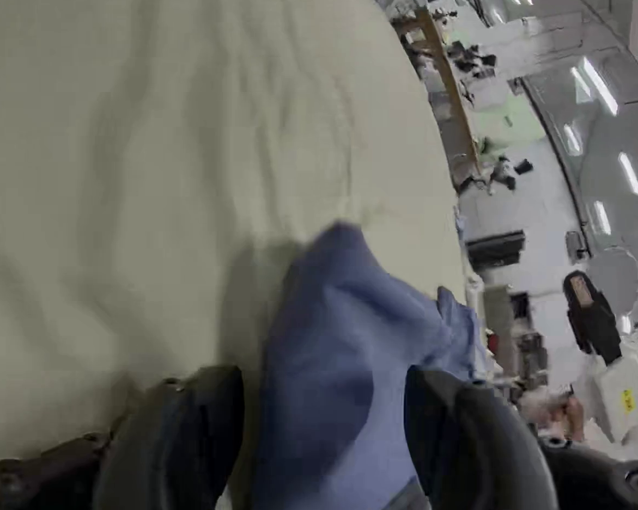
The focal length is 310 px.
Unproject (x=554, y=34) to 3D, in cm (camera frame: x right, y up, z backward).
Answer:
(495.2, 448.5, -407.6)

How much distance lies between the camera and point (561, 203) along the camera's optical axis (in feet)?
14.48

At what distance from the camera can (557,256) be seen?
171.44 inches

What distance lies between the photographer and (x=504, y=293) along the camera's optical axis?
3299 millimetres

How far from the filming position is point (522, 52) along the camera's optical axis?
15.378 feet

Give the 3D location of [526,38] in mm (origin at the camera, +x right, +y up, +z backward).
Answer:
(4324, 4374, -4382)

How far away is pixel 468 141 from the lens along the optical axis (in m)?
2.03

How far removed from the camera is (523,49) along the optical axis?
15.174 feet

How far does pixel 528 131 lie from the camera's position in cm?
412.3

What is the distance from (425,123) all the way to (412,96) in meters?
0.14

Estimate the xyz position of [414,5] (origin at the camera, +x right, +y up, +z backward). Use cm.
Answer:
(45.2, 116.3, -109.1)

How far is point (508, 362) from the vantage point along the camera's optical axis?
2.99 m

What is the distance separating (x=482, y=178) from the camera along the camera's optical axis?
12.421 feet
